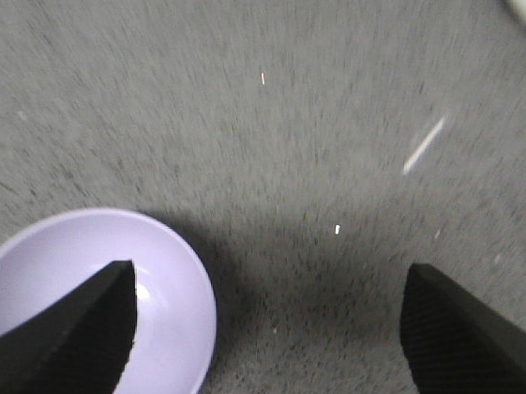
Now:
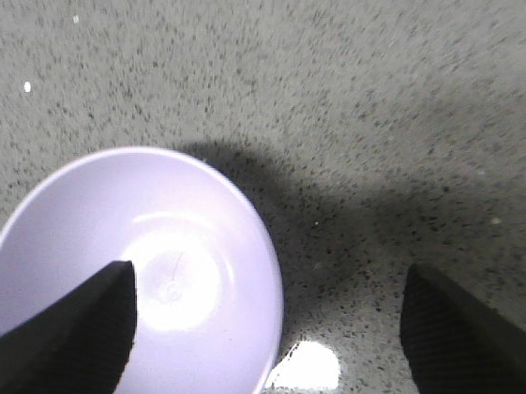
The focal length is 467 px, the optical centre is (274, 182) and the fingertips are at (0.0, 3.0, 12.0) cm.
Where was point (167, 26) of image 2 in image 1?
[105, 125]
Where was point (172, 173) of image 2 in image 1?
[120, 230]
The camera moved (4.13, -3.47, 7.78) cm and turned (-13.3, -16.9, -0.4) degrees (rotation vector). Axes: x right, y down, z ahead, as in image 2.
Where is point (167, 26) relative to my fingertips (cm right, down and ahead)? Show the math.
In image 1: (105, 125)
Lens distortion: small
Without the rotation = (105, 125) rotated by (13.3, 16.9, 0.4) degrees = (246, 15)
Parallax in x = 246 − 167 = 79 px
Pixels from centre = 246 − 274 = -28 px
Depth = (focal length × move right − pixels from centre × move ahead) ÷ parallax = (467 × 4.13 − (-28) × 7.78) ÷ 79 = (1928.71 − (-217.84)) ÷ 79 = 2146.55 ÷ 79 = 27.2 cm
Right of the camera = (x − centre x) × depth ÷ focal length = (167 − 274) × 27.2 ÷ 467 = -6.2 cm
Down from the camera = (y − centre y) × depth ÷ focal length = (26 − 182) × 27.2 ÷ 467 = -9.1 cm
Offset = (right, down, depth) − fingertips = (-6.2, -9.1, 27.2) − (0.0, 3.0, 12.0) = (-6.2, -12.1, 15.2) cm
Between the fingers? no
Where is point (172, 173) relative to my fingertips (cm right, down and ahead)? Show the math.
In image 1: (120, 230)
Lens distortion: small
Without the rotation = (120, 230) rotated by (13.3, 16.9, 0.4) degrees = (263, 120)
Parallax in x = 263 − 172 = 91 px
Pixels from centre = 263 − 274 = -11 px
Depth = (focal length × move right − pixels from centre × move ahead) ÷ parallax = (467 × 4.13 − (-11) × 7.78) ÷ 91 = (1928.71 − (-85.58)) ÷ 91 = 2014.29 ÷ 91 = 22.1 cm
Right of the camera = (x − centre x) × depth ÷ focal length = (172 − 274) × 22.1 ÷ 467 = -4.8 cm
Down from the camera = (y − centre y) × depth ÷ focal length = (173 − 182) × 22.1 ÷ 467 = -0.4 cm
Offset = (right, down, depth) − fingertips = (-4.8, -0.4, 22.1) − (0.0, 3.0, 12.0) = (-4.8, -3.4, 10.1) cm
Between the fingers? no
